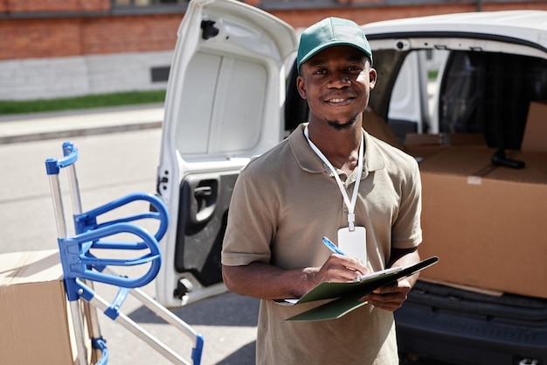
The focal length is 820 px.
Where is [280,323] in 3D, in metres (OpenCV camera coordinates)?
(0.02, 0.41, 2.37)

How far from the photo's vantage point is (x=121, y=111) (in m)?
14.8

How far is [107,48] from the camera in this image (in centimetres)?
1695

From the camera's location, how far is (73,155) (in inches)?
123

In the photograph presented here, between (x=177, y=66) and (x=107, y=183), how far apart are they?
5.65m

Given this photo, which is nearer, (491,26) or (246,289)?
(246,289)

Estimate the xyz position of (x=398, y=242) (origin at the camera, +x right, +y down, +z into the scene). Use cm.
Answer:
(38, 18, 249)

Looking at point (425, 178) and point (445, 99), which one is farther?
point (445, 99)

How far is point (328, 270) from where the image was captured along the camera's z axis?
211 cm

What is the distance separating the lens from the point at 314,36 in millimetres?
2270

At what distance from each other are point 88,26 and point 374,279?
15480mm

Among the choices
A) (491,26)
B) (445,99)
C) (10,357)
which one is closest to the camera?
(10,357)

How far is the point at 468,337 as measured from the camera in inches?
150

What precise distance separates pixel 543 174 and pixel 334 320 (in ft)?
7.53

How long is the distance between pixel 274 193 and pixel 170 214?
1.74 m

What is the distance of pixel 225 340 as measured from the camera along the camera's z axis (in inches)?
195

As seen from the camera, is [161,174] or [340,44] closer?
[340,44]

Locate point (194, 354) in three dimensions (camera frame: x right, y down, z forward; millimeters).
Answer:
(-344, 745, 3551)

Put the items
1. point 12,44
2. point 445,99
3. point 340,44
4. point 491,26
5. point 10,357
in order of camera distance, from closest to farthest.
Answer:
point 340,44, point 10,357, point 491,26, point 445,99, point 12,44

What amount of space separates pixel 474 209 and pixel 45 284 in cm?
223

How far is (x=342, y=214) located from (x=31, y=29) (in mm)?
14692

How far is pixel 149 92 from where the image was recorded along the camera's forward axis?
17062mm

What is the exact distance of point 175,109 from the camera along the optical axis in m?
3.91
